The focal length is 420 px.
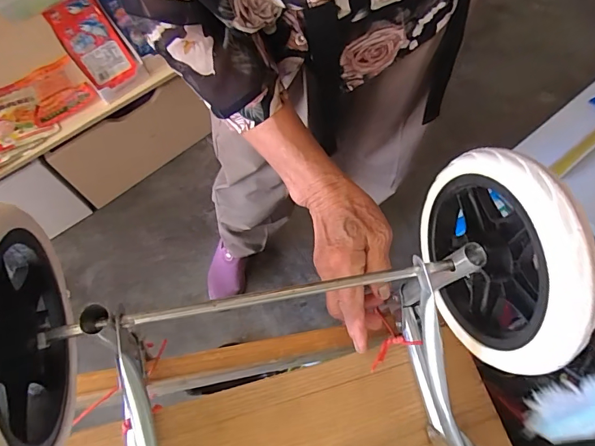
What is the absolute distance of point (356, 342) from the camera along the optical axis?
0.356 meters

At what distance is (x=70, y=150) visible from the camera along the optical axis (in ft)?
3.142

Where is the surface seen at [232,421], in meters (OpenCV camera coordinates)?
(-0.051, 0.153, 0.329)

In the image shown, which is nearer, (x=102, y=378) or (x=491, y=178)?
(x=491, y=178)

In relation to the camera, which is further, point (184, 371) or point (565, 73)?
point (565, 73)

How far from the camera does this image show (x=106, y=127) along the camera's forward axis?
3.240 feet

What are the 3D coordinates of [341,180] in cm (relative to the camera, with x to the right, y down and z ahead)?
(3.8, -3.7, 36.3)

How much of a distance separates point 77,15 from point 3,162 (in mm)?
364

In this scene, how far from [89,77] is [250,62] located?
73.9 cm

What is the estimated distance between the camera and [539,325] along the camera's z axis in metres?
0.251

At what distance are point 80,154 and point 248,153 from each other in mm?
597

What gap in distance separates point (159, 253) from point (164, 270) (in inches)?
2.02

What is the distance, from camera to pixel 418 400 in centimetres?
35.8

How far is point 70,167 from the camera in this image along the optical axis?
96.4 centimetres

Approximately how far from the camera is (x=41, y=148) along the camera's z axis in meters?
0.907

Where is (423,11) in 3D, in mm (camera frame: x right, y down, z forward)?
(125, -211, 408)

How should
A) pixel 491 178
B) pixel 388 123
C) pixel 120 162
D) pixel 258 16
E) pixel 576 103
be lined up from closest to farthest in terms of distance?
pixel 491 178 → pixel 258 16 → pixel 388 123 → pixel 120 162 → pixel 576 103

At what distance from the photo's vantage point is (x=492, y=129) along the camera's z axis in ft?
4.413

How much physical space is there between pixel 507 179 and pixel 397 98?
354 mm

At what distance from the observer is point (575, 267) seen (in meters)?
0.228

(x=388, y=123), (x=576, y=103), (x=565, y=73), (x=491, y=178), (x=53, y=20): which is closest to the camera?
(x=491, y=178)

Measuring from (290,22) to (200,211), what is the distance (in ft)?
2.863

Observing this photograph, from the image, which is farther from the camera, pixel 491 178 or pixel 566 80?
pixel 566 80
